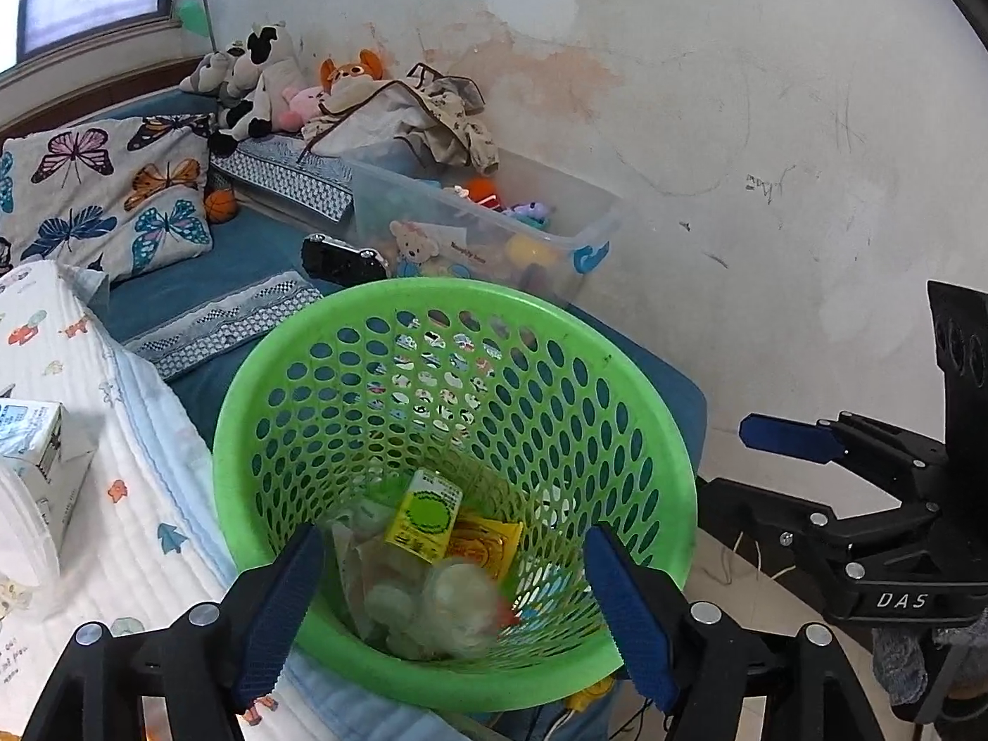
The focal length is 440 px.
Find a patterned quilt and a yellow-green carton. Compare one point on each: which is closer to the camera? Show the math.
Patterned quilt: at (122, 501), depth ≈ 16.4 cm
Yellow-green carton: at (428, 515), depth ≈ 38.7 cm
Comparison: 16.4 < 38.7
Closer to the camera: patterned quilt
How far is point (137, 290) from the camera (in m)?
0.71
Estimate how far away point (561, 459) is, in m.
0.35
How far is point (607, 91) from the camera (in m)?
0.57
